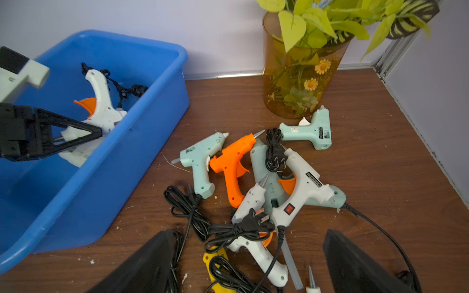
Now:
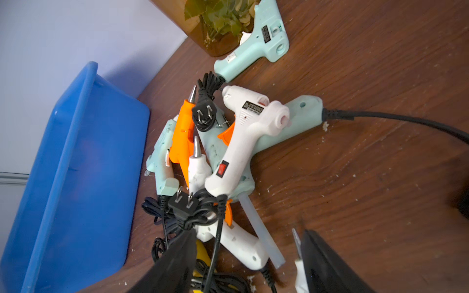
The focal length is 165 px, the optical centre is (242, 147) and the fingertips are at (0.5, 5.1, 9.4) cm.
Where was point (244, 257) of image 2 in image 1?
[273, 275]
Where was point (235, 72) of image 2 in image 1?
[292, 139]
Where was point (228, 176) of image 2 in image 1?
[292, 216]
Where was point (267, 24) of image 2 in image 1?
[323, 127]
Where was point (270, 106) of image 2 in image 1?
[326, 186]
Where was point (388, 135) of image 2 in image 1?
[368, 233]
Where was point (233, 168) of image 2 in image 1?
[296, 212]
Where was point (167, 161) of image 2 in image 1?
[207, 166]
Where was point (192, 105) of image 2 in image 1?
[255, 140]
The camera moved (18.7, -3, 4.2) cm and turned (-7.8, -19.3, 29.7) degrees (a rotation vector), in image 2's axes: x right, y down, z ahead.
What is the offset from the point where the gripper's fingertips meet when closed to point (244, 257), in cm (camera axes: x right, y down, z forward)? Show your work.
Same point in image 1: (273, 275)
Lens distortion: small
Corrected for the turn = (273, 275) rotated by (7.8, 19.3, -29.7) degrees = (393, 214)
Parallax in x = 393 − 244 = 149 px
Pixels from centre = 393 − 242 = 151 px
Depth = (focal length × move right − pixels from centre × move ahead) / parallax = (165 × 18.7 − 151 × 4.2) / 149 = (3085.5 − 634.2) / 149 = 2451.3 / 149 = 16.5 cm
Right of the camera ≈ 0.2 cm
Down from the camera ≈ 10.3 cm
From the fingertips = (right, down, depth) − fingertips = (0.2, 10.3, 16.5) − (0.5, 5.1, 9.4) = (-0.3, 5.2, 7.1) cm
Between the fingers? no
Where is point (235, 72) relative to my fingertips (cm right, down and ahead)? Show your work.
Same point in image 1: (292, 139)
Lens distortion: small
Corrected for the turn = (292, 139) rotated by (7.8, 19.3, -29.7) degrees = (342, 69)
Parallax in x = 342 − 235 = 107 px
Pixels from centre = 342 − 242 = 100 px
Depth = (focal length × move right − pixels from centre × move ahead) / parallax = (165 × 18.7 − 100 × 4.2) / 107 = (3085.5 − 420) / 107 = 2665.5 / 107 = 24.9 cm
Right of the camera ≈ -1.0 cm
Down from the camera ≈ -10.6 cm
From the fingertips = (right, down, depth) − fingertips = (-1.0, -10.6, 24.9) − (0.5, 5.1, 9.4) = (-1.5, -15.7, 15.5) cm
Between the fingers? no
